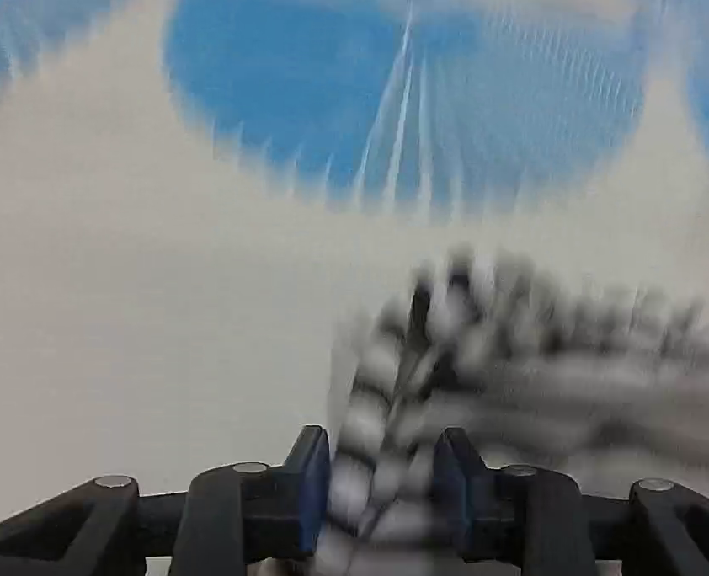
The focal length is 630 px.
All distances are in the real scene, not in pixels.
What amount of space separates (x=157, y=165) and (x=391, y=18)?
155 millimetres

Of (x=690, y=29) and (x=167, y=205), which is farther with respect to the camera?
(x=690, y=29)

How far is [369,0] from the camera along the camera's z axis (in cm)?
33.0

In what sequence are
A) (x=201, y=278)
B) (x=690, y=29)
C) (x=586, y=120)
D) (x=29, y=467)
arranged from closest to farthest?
(x=29, y=467), (x=201, y=278), (x=586, y=120), (x=690, y=29)

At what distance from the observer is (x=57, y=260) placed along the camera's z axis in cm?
23.1

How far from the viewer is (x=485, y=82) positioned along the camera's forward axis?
0.303 meters

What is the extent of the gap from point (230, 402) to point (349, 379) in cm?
4.2

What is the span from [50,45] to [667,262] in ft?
1.083

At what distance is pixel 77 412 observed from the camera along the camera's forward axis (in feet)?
0.662

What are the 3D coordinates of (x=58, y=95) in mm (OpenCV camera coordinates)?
(-148, -95, 277)

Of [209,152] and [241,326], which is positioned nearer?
[241,326]

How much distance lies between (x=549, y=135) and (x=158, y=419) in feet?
0.711

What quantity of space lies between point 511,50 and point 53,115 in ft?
0.787

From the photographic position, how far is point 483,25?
329mm

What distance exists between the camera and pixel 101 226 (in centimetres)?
24.1

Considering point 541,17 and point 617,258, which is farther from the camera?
point 541,17

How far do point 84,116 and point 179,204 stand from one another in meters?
0.077

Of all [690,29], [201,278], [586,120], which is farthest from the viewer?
[690,29]

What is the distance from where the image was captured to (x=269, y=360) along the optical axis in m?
0.218

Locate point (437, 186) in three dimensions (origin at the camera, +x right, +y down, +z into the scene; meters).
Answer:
(0.035, -0.043, 0.264)

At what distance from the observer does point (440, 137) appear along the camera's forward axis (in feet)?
0.916

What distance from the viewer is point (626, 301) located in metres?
0.242

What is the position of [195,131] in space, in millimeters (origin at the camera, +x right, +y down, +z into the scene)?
(-71, -69, 269)
